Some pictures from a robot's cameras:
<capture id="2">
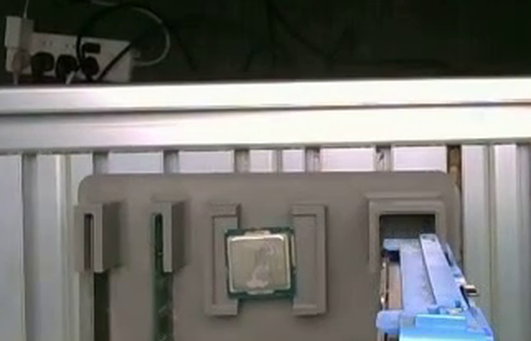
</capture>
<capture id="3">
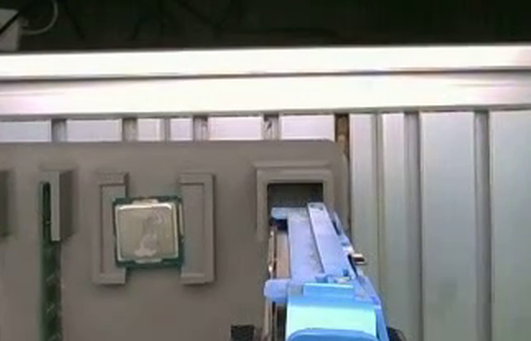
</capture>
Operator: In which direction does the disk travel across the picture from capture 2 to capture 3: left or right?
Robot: left
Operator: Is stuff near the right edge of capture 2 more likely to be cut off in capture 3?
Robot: no
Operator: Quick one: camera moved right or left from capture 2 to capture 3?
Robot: right
